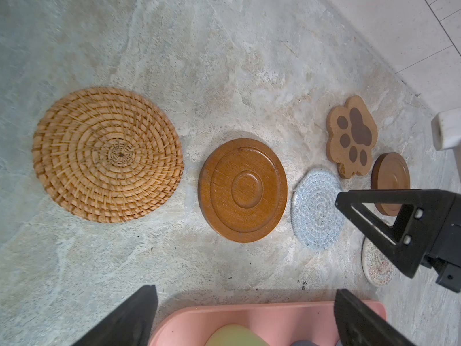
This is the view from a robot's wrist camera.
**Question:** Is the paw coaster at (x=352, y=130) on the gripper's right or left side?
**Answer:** right

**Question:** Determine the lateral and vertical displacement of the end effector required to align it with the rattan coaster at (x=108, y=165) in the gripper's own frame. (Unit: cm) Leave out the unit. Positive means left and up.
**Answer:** [11.5, 2.7]

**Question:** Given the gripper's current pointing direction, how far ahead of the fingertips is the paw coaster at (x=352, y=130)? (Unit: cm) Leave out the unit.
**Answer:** 25.3

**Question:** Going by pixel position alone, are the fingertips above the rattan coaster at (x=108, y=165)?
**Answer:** Nope.

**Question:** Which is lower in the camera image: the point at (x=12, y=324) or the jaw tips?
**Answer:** The point at (x=12, y=324).

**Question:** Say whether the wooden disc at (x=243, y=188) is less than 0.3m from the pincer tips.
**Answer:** Yep.

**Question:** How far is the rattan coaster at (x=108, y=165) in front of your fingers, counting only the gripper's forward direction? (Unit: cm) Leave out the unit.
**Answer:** 9.3

